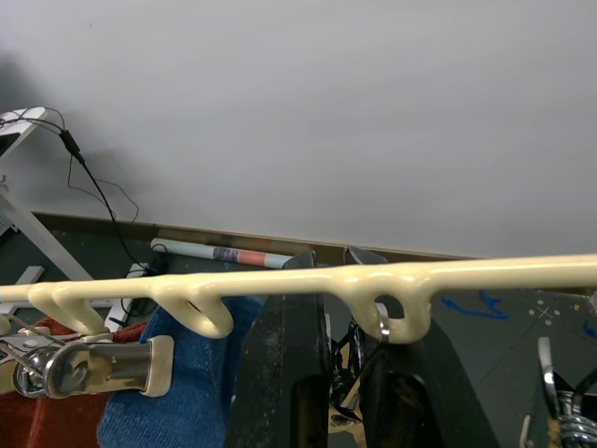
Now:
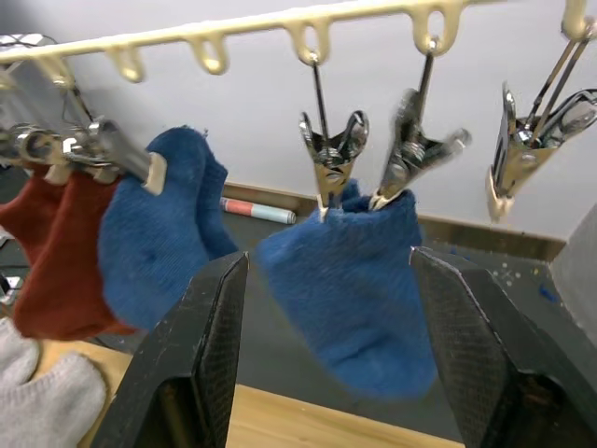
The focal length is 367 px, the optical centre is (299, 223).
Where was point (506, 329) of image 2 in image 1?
on the gripper
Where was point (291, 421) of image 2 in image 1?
out of view
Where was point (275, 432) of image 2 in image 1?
out of view
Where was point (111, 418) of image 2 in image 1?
on the gripper
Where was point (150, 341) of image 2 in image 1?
on the gripper
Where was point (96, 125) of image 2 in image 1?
moved
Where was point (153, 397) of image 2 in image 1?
on the gripper
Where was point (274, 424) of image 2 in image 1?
out of view
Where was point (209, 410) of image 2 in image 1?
on the gripper
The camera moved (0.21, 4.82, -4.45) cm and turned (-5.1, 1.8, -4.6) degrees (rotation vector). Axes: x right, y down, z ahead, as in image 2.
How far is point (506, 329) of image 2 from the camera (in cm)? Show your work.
In image 1: it moves with the camera, so can't triangulate
Estimated depth ≈ 6.5 cm
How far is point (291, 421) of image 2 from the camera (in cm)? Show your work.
In image 1: out of view, so can't triangulate
Estimated depth ≈ 29.5 cm
